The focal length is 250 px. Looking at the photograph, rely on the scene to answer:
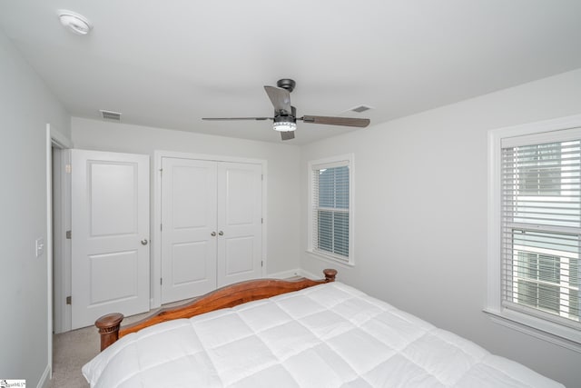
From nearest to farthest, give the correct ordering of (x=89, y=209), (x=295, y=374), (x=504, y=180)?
(x=295, y=374), (x=504, y=180), (x=89, y=209)

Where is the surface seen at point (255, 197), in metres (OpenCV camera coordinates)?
(-0.58, 0.06, 4.17)

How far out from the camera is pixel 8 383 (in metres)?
1.29

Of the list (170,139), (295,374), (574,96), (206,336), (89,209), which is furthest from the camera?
(170,139)

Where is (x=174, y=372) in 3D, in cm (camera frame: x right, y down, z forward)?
(-52, 80, 113)

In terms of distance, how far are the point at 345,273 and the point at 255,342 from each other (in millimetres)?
2522

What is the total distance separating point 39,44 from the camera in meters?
1.51

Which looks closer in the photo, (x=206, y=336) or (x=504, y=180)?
(x=206, y=336)

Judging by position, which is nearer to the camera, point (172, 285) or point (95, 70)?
point (95, 70)

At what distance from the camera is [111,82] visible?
202 cm

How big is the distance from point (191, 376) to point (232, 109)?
2.27 metres

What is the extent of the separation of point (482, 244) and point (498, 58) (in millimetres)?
1525

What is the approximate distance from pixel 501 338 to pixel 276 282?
6.51ft

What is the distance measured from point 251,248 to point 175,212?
1326 mm

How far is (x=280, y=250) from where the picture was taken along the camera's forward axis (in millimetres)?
4445

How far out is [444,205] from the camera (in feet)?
8.38

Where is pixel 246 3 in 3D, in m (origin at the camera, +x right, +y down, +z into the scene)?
(-0.21, -0.91, 1.19)

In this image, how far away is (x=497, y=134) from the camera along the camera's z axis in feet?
7.11

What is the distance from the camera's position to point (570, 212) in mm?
1881

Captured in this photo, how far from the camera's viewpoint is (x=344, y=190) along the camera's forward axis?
3.78 m

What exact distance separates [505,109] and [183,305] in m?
3.03

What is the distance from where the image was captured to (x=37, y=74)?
187cm

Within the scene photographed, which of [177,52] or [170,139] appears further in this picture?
[170,139]
